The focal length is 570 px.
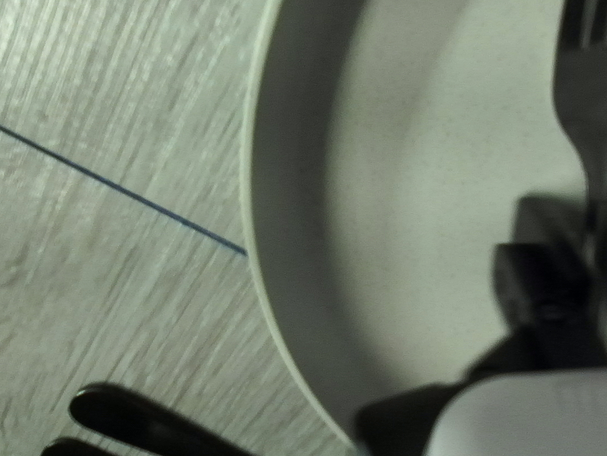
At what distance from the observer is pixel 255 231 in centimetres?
13.4

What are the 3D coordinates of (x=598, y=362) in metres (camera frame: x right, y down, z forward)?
(0.053, 0.024, 0.098)

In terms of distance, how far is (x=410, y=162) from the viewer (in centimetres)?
14.6

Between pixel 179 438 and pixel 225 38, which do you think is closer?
pixel 225 38

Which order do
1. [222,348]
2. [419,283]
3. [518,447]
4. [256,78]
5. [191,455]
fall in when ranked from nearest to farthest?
[518,447] → [256,78] → [419,283] → [222,348] → [191,455]

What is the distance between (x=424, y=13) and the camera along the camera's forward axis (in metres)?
0.13

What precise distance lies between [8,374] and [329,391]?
4.58 inches

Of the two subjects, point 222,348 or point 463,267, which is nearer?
point 463,267

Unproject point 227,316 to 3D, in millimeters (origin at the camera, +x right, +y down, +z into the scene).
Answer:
(-23, 28, 181)

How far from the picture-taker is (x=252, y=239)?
135mm

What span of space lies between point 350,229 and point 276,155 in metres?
0.03

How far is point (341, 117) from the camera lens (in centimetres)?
14.0

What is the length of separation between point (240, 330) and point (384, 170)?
0.07 meters

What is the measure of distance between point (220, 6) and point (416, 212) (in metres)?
0.07

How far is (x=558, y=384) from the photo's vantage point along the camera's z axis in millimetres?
78

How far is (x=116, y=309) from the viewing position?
18.5 centimetres

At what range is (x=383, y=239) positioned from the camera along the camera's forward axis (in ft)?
0.51

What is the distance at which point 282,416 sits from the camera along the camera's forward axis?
199 millimetres

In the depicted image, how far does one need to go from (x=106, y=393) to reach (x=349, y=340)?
90 millimetres

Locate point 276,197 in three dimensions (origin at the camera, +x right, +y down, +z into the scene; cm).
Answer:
(-0.6, -0.7, 13.7)

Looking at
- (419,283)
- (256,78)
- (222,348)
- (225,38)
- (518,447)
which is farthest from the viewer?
(222,348)

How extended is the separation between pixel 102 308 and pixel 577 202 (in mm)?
143

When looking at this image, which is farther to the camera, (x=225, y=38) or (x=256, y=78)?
(x=225, y=38)
